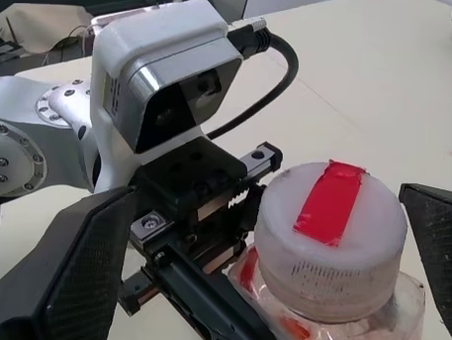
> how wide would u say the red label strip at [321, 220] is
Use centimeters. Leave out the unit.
1.1
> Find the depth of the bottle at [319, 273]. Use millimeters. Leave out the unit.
92
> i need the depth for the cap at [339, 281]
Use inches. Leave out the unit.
3.7
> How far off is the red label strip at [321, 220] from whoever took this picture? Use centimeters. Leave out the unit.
9.7
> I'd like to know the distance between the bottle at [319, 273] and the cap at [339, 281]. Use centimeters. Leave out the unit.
0.5
